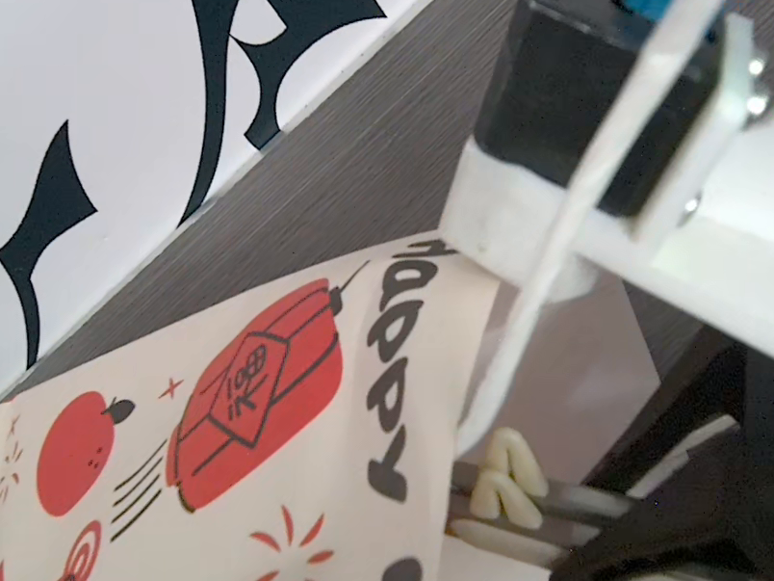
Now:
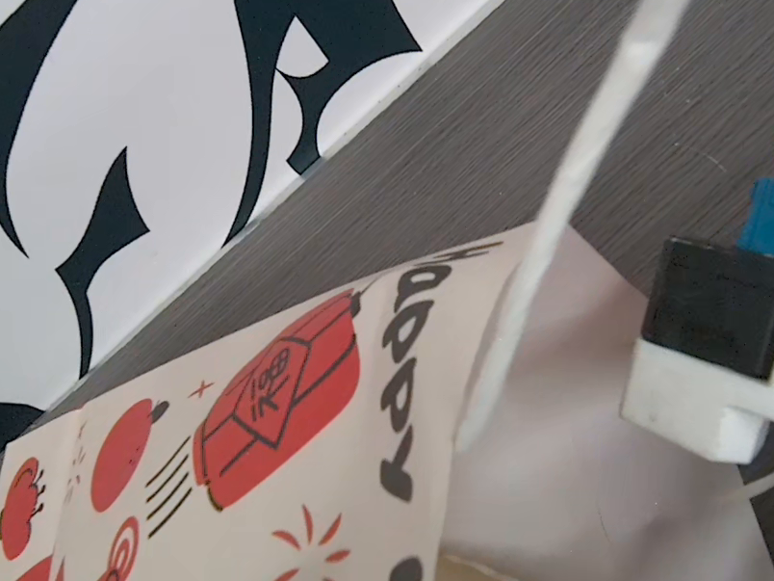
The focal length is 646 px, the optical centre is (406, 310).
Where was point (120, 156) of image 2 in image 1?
[61, 129]
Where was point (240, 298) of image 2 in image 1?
[197, 280]
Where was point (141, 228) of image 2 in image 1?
[87, 208]
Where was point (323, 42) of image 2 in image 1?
[281, 7]
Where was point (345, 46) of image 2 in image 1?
[304, 11]
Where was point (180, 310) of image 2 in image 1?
[133, 295]
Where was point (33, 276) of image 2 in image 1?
out of view
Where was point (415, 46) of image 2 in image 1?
[379, 12]
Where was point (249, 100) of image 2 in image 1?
[202, 69]
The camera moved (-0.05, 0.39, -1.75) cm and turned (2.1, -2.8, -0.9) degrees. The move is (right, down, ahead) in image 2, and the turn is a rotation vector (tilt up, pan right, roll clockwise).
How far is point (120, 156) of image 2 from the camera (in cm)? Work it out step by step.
Match in image 1: (61, 129)
Lens distortion: small, but non-square pixels can throw off triangulation
Depth ≈ 40.5 cm
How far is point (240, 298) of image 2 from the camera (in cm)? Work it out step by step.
Match in image 1: (197, 280)
Lens distortion: small
Without the rotation = (197, 280) rotated by (-2.1, 2.8, 0.9) degrees = (232, 301)
Shift in x = 232 - 240 = -8 px, too small to triangulate
Depth ≈ 41.8 cm
